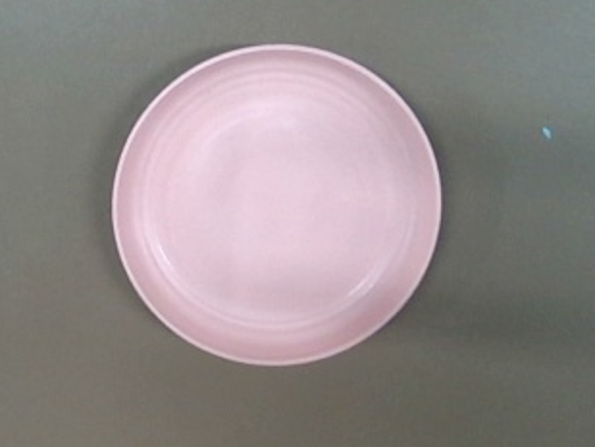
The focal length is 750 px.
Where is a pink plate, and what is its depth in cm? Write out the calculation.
Pixel: (276, 195)
Opposite edges: (114, 206), (439, 206)
Size in pixels = 439 - 114 = 325 px
Real size ~ 20.0 cm
Depth = focal length * real size / size in pixels = 750 * 20.0 / 325 = 46.2 cm
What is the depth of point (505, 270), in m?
0.479
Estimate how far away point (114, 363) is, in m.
0.519
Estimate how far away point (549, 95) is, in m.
0.442
